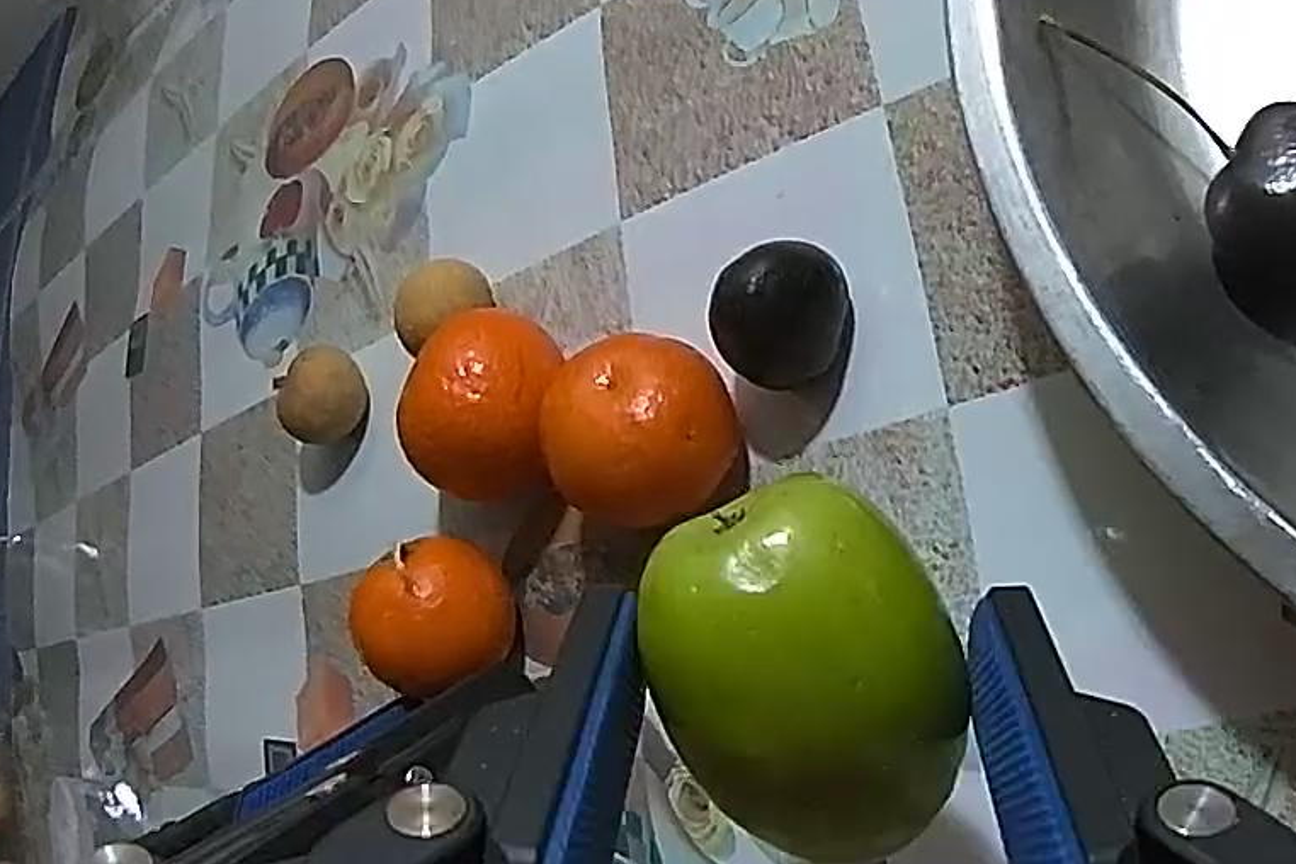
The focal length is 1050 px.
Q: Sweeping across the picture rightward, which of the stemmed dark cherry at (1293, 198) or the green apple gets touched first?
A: the green apple
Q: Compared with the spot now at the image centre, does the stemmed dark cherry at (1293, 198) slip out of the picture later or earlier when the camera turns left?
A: earlier
